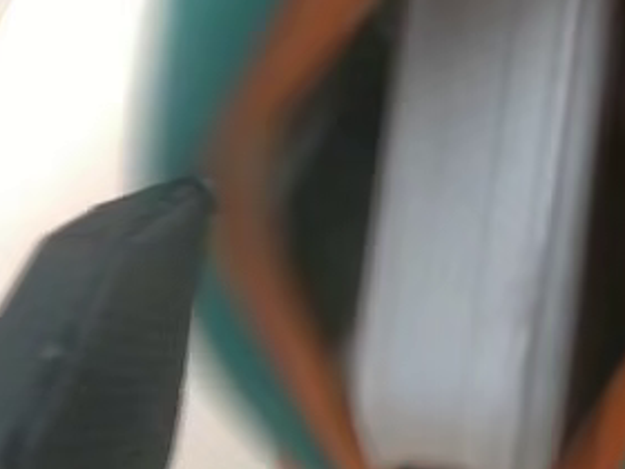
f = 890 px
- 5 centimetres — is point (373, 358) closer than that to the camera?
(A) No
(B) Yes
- (A)
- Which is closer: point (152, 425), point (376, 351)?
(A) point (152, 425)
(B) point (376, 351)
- (A)
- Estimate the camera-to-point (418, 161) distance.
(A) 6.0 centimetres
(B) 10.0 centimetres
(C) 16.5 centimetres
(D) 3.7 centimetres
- (B)
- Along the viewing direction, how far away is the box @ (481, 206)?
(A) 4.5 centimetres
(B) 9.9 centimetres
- (B)
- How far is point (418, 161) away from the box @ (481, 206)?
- 0.9 centimetres.
